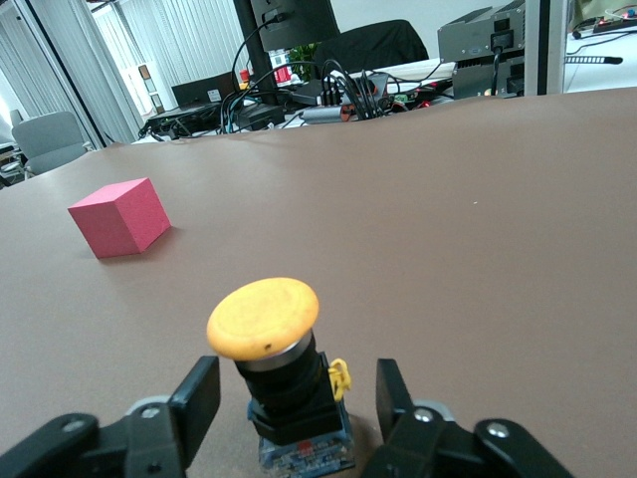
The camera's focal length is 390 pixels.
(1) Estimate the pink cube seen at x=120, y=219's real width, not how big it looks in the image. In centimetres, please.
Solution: 8.1cm
